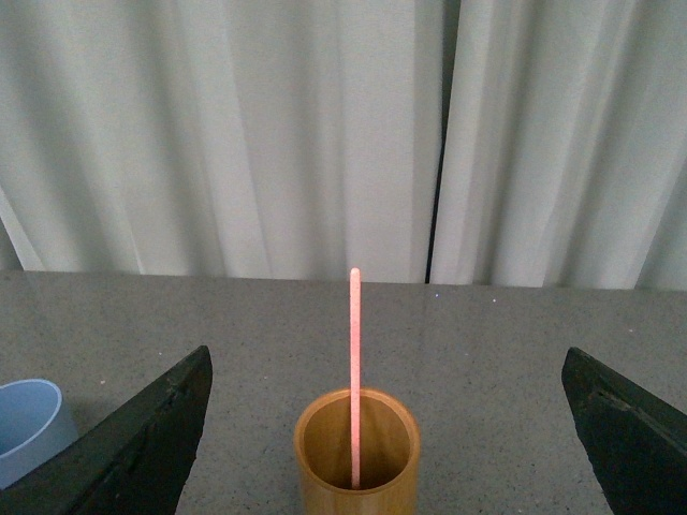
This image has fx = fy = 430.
- What distance along the pointing axis separates the jaws from the pinkish-red chopstick? Tell me briefly.
- That'd be 170 mm.
